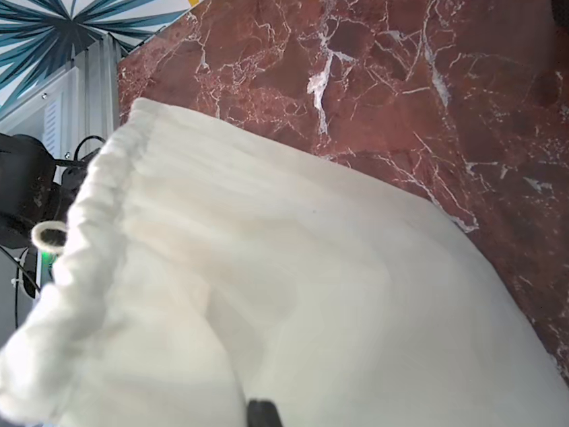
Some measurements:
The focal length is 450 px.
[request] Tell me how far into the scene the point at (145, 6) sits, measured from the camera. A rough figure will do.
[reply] roughly 25 in
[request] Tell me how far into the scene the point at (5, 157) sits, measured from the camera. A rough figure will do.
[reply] roughly 15 in
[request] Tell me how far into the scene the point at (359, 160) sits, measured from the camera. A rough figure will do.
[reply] roughly 15 in
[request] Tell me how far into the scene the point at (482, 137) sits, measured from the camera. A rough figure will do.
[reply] roughly 14 in
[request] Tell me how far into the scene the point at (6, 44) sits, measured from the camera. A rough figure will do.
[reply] roughly 24 in
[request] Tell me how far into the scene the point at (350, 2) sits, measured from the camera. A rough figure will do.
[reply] roughly 18 in
